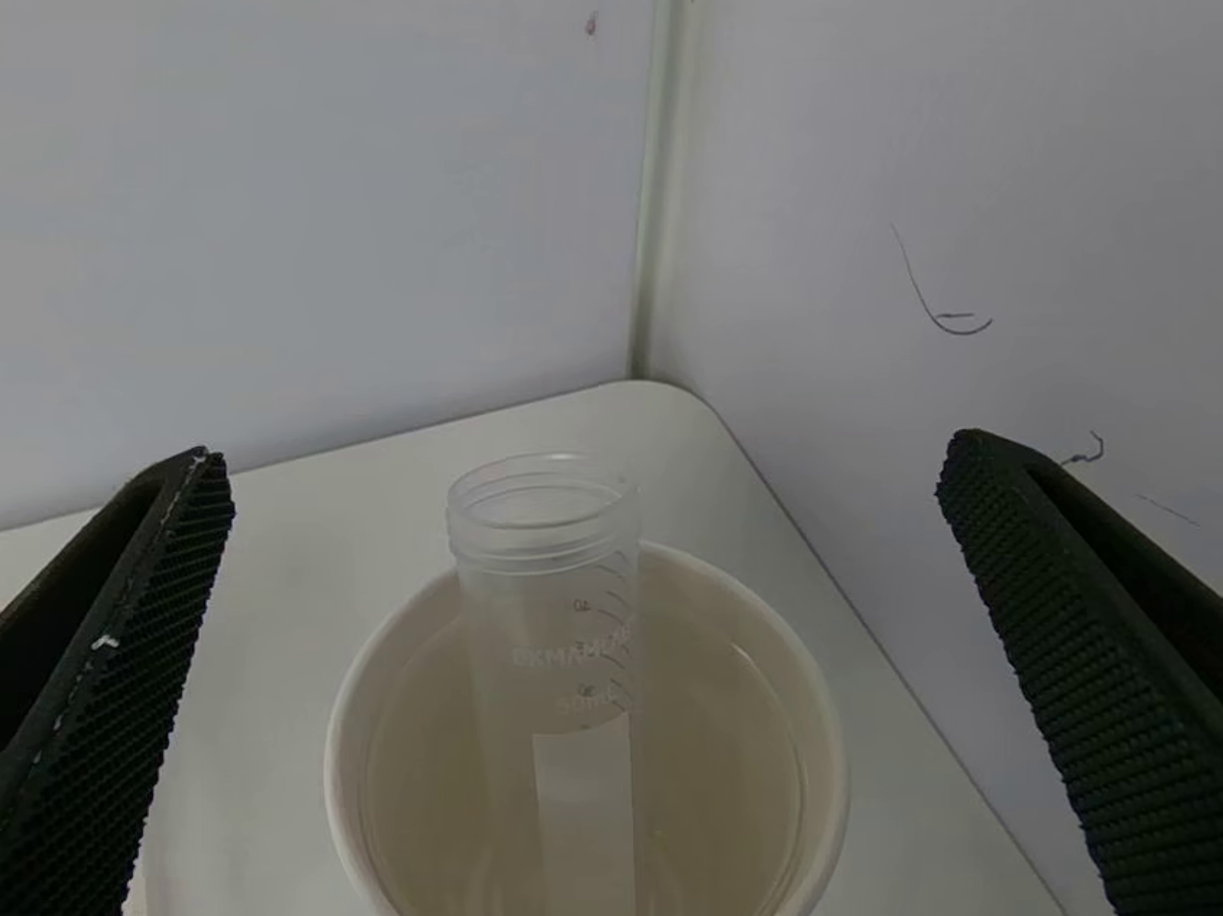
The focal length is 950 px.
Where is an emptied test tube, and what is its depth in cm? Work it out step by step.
Pixel: (528, 663)
Edge pixels: (480, 732), (640, 716)
Size in the image = √((640 - 480)² + (732 - 716)²) = 161 px
Real size ≈ 2.8 cm
Distance = focal length · real size / size in the image = 950 · 2.8 / 161 = 16.5 cm
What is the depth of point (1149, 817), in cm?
8.2
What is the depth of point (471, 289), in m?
0.30
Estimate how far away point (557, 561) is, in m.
0.15
